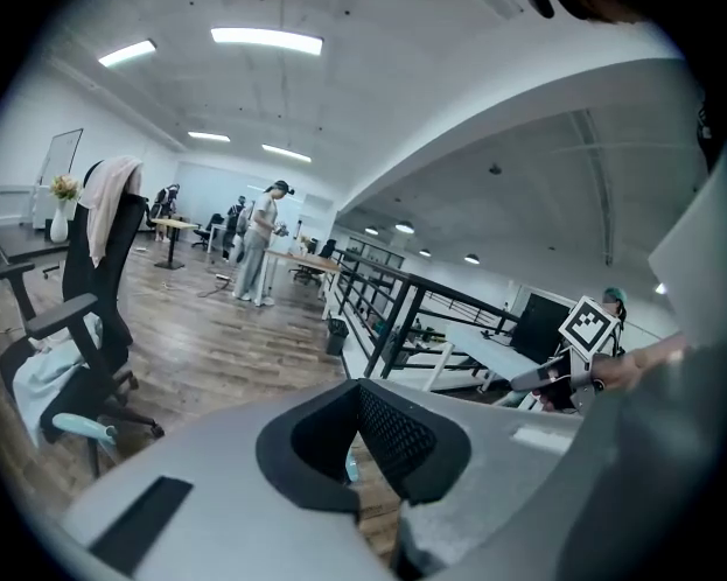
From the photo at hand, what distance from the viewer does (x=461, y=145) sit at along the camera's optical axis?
43.48 inches

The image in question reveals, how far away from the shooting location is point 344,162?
13.727 feet

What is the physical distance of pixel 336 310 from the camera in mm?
2654

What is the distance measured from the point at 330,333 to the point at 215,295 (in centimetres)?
165.2

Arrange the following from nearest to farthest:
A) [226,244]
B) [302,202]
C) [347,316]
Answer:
[347,316] → [226,244] → [302,202]

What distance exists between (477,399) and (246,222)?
11.500 feet

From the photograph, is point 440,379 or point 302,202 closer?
point 440,379

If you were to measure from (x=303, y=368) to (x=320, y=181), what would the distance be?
519.9 cm

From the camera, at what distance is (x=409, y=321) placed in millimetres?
1346

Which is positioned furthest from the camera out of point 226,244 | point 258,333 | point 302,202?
point 302,202

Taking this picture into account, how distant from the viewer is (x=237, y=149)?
3.583 meters

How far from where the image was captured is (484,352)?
103.8cm

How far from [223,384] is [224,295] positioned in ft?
5.066

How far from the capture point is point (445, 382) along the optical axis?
1697mm

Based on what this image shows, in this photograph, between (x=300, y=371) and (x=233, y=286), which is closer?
(x=300, y=371)

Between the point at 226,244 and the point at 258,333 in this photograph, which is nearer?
the point at 258,333

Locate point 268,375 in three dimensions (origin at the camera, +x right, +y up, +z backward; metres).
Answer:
(-0.701, -0.633, -1.144)

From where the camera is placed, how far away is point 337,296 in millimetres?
3031

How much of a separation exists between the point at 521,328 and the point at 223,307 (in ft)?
9.799

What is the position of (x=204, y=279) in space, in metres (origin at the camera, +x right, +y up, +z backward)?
(-2.437, 0.176, -2.156)

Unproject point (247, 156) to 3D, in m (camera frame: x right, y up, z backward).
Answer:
(-3.313, 3.899, -3.820)

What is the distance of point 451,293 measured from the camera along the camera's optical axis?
136.5 centimetres

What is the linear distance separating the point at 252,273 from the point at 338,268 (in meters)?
1.136
